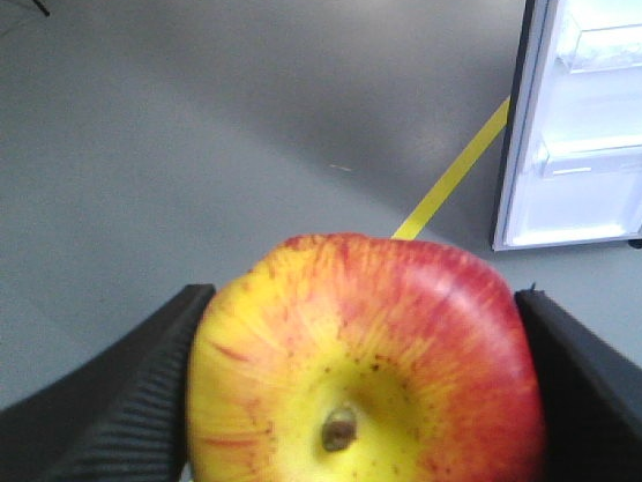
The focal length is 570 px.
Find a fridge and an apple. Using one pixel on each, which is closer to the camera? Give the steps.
Fridge: pixel (621, 147), depth ~ 113.2 cm
Apple: pixel (363, 357), depth ~ 9.7 cm
Comparison: 9.7 < 113.2
Closer: apple
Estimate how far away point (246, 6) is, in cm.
237.2
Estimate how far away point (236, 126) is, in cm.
189.9
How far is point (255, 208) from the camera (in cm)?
166.0
